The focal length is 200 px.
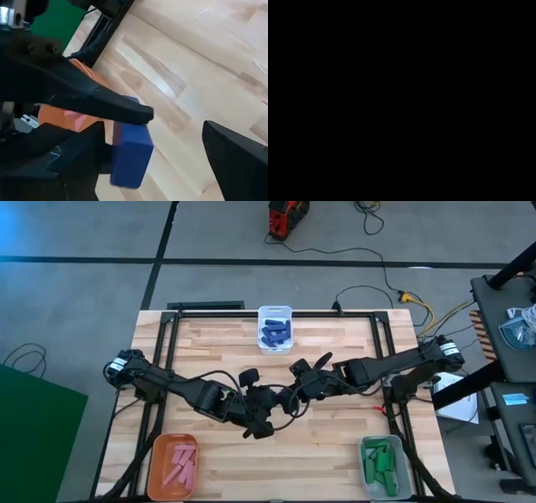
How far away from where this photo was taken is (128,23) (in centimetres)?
51.8

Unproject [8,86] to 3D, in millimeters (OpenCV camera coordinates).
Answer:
(-55, -6, 90)

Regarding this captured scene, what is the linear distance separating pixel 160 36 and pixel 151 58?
53mm

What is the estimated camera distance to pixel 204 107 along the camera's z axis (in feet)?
1.123

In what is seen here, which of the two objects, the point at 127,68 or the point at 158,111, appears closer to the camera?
the point at 158,111

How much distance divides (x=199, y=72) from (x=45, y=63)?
1.006 ft

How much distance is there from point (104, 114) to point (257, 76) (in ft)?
0.937

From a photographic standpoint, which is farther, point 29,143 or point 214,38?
point 214,38

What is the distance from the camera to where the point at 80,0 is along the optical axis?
1.479 feet

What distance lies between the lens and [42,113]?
549 millimetres

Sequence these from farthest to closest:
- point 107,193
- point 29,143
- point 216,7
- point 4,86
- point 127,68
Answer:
1. point 127,68
2. point 107,193
3. point 216,7
4. point 29,143
5. point 4,86

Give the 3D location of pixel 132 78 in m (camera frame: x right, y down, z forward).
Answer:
(-0.004, -0.050, 0.467)

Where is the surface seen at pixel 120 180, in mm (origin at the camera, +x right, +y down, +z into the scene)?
(-6, 38, 96)

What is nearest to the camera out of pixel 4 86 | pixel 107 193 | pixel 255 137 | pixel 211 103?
pixel 4 86

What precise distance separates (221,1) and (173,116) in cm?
23.0

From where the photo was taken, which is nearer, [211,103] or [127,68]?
[211,103]

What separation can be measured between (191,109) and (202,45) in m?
0.122

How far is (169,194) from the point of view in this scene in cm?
35.0

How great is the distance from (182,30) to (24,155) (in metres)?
0.377

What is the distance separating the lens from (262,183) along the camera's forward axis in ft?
0.208

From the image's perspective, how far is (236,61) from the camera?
1.064ft

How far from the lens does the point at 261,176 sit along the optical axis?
6.4 centimetres

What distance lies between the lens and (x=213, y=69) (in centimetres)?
34.6
